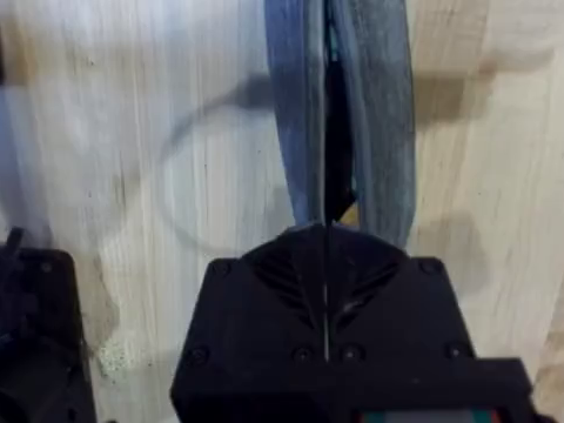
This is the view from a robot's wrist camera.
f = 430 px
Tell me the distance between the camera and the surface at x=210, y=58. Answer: 0.288 metres
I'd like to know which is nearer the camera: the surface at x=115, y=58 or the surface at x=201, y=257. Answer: The surface at x=115, y=58
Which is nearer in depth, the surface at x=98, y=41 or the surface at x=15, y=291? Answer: The surface at x=98, y=41
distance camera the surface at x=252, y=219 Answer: 0.324 metres
